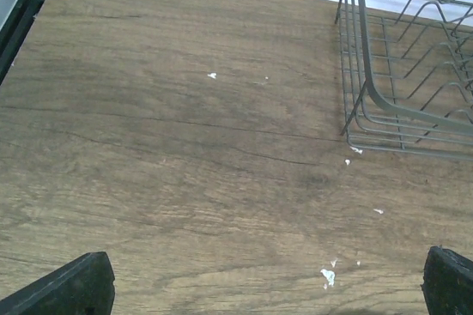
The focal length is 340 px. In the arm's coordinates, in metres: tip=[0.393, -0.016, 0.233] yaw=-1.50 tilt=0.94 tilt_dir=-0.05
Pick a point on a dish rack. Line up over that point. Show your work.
Dish rack: at (443, 99)
Going straight down, the gripper lands at: (228, 309)
Offset right in the picture ≈ 0.264 m
Offset up in the picture ≈ 0.242 m
Picture right, in the arm's axes = (cos(yaw), sin(yaw)) = (cos(-1.50), sin(-1.50)) = (0.071, -0.997)
Picture up, in the arm's axes = (-sin(yaw), cos(yaw)) = (0.997, 0.071)
Move = offset right · picture right + offset up · picture up = 0.264 · (0.071, -0.997) + 0.242 · (0.997, 0.071) = (0.260, -0.246) m
Goal = tip + move = (0.393, -0.016) + (0.260, -0.246) = (0.653, -0.262) m
Length of the move = √(0.260² + (-0.246)²) = 0.358 m
Lined up before the move (within 0.02 m)? 0.358 ≥ 0.02, so no
